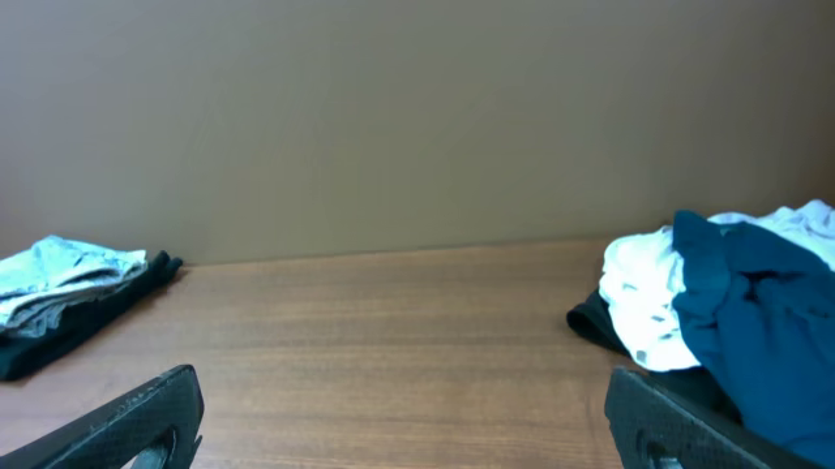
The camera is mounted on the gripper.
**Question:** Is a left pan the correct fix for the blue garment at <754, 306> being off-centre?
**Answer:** No.

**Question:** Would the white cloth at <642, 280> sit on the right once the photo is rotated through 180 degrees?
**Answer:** No.

